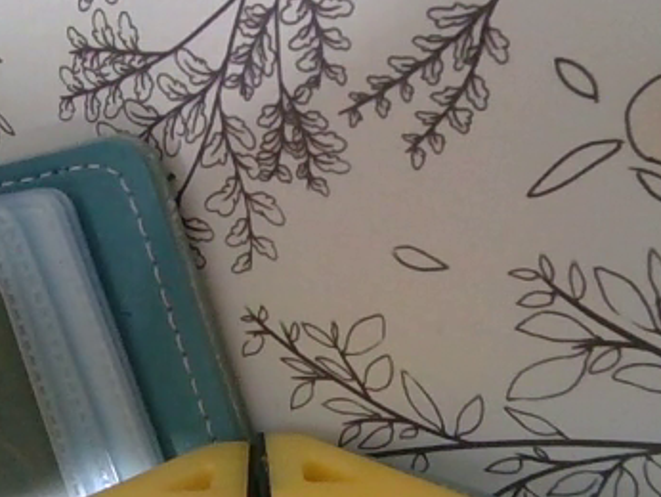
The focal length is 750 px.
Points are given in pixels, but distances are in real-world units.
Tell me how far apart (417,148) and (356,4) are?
1.6 cm

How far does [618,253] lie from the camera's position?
7.4 centimetres

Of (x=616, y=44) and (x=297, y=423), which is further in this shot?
(x=297, y=423)

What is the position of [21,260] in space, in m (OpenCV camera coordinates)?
(-0.037, 0.002, 0.086)

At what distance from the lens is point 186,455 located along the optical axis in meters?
0.085

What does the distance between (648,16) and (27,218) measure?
0.067 metres

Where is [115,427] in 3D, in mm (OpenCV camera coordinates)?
(-27, 22, 92)

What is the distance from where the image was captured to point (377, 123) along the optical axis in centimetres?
7.7

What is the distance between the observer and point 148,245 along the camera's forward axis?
8.6cm

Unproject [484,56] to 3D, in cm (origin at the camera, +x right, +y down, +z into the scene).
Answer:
(1.4, -1.8, 7.1)

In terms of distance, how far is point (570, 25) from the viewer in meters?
0.068

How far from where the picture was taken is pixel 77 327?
3.46 inches

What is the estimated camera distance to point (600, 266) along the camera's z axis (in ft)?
0.247

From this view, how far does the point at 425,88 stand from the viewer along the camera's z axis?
0.074 m

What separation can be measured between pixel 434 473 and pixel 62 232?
0.051 meters

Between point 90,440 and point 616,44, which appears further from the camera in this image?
point 90,440

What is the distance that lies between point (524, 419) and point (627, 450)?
1.0cm

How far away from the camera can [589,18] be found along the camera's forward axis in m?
0.067

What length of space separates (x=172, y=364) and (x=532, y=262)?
1.69 inches
